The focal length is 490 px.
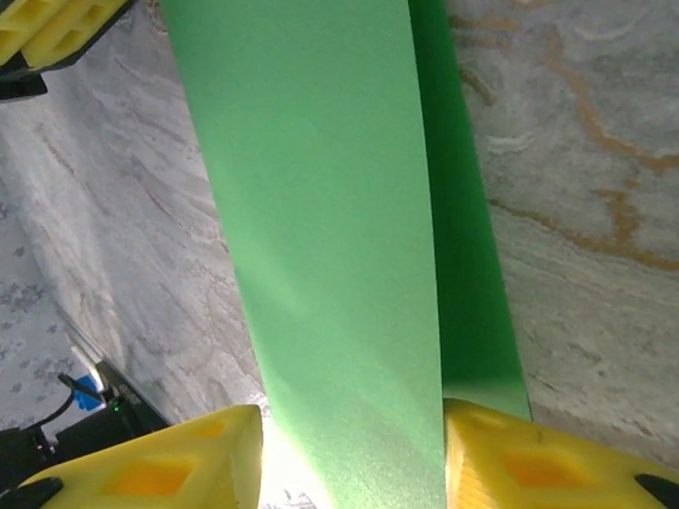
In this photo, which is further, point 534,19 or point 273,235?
point 273,235

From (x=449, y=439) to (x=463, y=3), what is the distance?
0.232 ft

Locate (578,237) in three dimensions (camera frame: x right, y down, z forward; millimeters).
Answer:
(38, -3, 77)

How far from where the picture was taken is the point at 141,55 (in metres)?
0.171

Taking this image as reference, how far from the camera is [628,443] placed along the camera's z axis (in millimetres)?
84

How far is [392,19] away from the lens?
0.280 ft

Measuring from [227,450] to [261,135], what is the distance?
83 millimetres

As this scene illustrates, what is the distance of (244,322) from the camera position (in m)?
0.192

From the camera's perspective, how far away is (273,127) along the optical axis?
0.124 m

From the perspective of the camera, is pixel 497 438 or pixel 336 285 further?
pixel 336 285

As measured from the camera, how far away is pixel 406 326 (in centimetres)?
11.0

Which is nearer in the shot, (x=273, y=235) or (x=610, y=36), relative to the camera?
(x=610, y=36)

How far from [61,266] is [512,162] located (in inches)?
20.45

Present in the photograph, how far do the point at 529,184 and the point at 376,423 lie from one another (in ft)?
0.266

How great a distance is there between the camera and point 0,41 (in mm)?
119

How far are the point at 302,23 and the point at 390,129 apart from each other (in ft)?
0.104

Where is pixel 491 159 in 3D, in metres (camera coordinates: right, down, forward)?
(0.026, -0.016, 0.083)

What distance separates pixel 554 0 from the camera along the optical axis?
6.6 centimetres

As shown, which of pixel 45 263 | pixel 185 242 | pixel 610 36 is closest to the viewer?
pixel 610 36

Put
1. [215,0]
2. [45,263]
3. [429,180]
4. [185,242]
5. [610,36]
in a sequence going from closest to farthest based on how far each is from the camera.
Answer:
[610,36] → [429,180] → [215,0] → [185,242] → [45,263]

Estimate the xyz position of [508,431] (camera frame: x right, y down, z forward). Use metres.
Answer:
(0.026, 0.028, 0.077)

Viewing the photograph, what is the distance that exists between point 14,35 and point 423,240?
0.114 m

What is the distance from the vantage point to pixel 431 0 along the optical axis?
0.080 m
